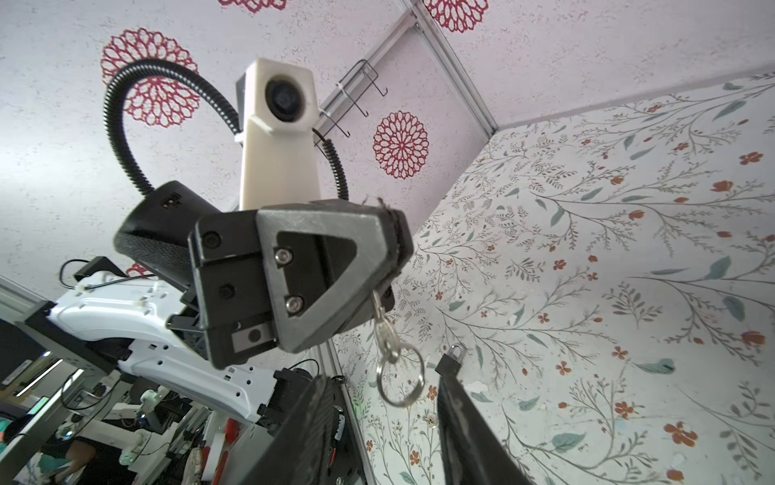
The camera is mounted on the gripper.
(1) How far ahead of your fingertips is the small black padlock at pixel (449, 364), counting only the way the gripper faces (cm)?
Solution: 21.0 cm.
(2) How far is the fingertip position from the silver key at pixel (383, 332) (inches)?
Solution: My estimate: 0.7 in.
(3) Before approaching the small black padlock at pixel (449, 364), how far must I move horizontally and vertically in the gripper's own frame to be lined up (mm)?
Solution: You'd move 97 mm to the right and 246 mm down.
